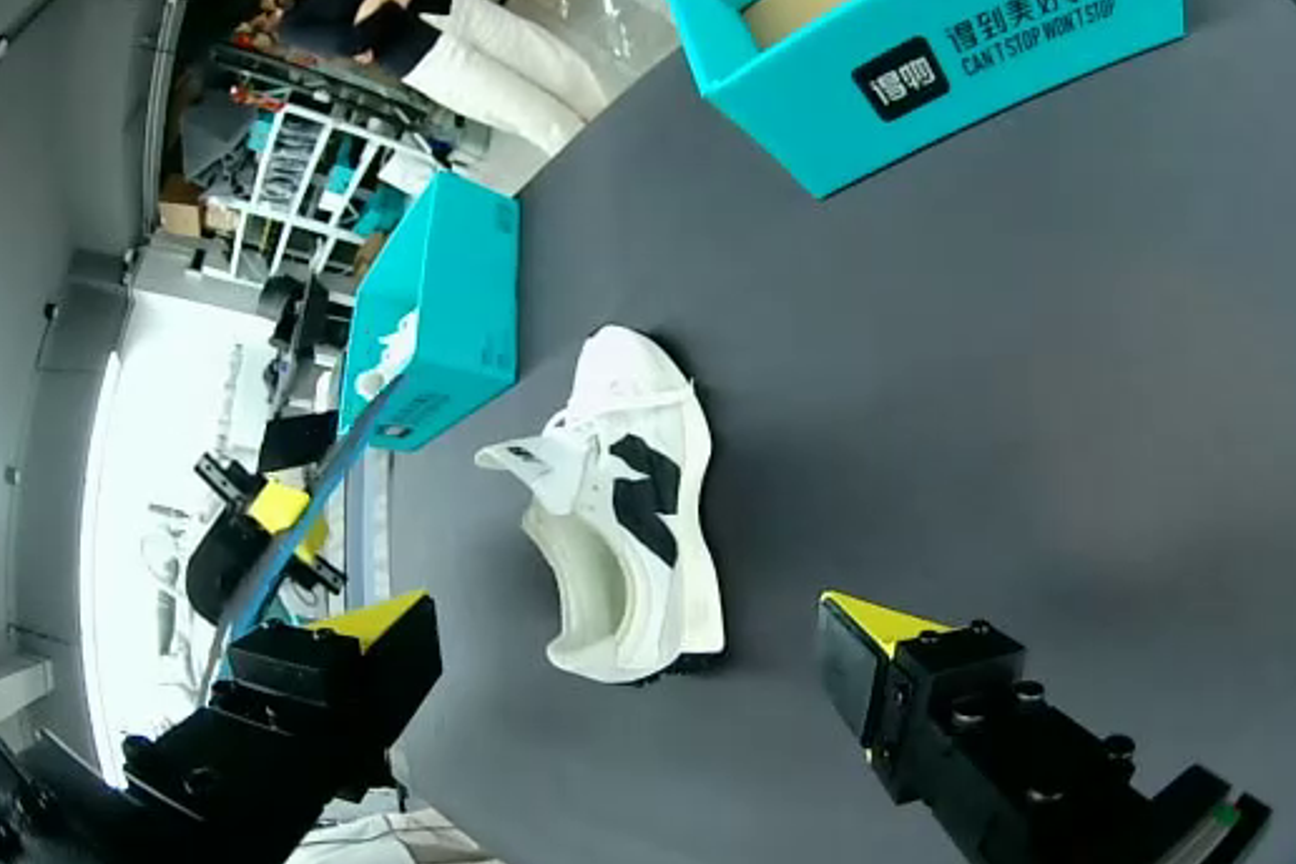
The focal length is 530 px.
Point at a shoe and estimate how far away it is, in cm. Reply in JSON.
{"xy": [616, 470], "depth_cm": 37.0}
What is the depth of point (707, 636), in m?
0.36
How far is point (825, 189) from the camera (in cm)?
35.4
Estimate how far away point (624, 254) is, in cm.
53.2
